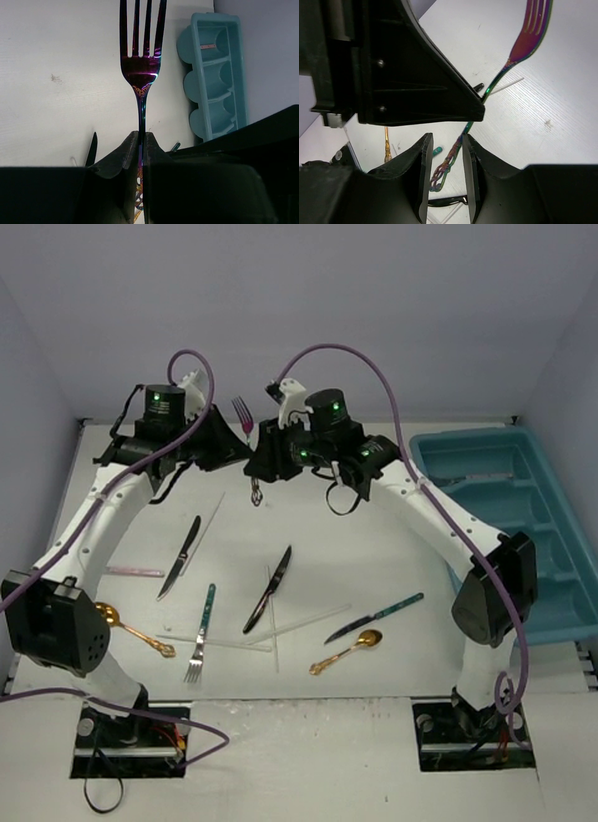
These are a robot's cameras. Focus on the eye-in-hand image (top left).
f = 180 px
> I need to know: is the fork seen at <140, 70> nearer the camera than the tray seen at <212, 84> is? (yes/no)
yes
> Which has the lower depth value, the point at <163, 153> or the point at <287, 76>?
the point at <163, 153>
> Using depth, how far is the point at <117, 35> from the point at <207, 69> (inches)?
14.5 inches
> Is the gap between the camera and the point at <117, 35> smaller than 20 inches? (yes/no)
yes
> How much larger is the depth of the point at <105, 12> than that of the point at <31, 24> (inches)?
3.5 inches
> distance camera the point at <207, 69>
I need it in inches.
25.7 inches
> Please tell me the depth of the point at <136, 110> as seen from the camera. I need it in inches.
18.4 inches
